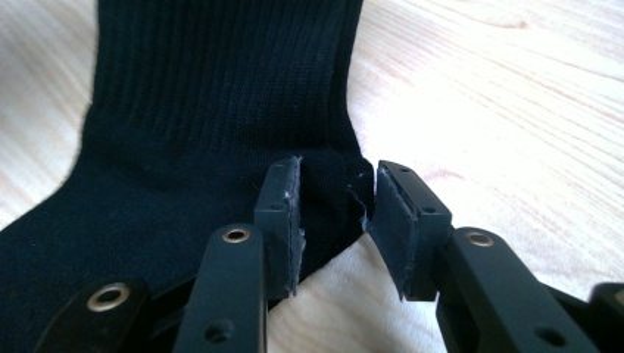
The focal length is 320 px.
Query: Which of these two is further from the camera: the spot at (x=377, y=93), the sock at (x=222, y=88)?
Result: the spot at (x=377, y=93)
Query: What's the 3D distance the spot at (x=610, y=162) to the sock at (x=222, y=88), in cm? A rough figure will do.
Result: 15 centimeters
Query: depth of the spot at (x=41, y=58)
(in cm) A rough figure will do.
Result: 15 centimeters
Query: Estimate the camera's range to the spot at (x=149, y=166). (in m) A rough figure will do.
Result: 0.10 meters
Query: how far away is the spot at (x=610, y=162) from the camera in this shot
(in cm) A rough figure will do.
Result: 12 centimeters
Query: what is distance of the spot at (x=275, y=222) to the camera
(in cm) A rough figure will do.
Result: 7 centimeters
